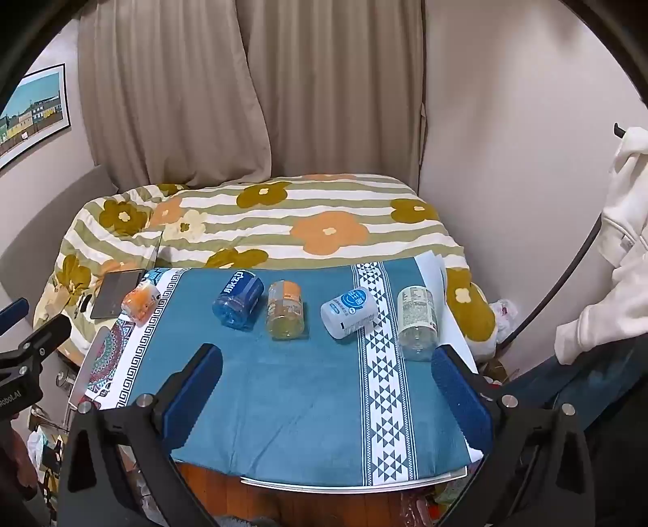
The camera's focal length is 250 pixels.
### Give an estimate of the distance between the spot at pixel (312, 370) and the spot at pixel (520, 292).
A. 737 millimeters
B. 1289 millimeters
A

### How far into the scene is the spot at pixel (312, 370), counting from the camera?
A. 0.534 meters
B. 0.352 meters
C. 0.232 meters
B

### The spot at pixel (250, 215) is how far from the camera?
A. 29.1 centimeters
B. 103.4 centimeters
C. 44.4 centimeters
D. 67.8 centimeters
B

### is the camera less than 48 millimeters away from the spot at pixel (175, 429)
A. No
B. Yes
A

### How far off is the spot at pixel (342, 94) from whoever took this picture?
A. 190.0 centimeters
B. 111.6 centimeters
B

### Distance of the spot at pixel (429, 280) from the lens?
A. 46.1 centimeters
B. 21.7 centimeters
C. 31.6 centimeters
A

